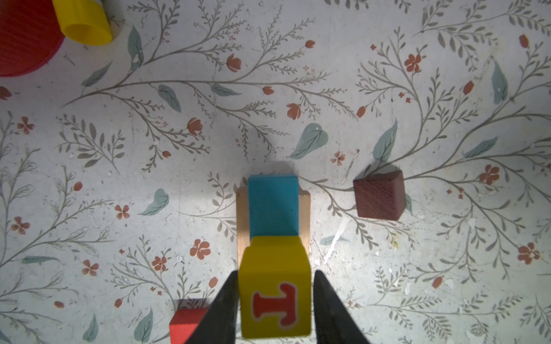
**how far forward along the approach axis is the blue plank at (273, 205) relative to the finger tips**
about 3.2cm

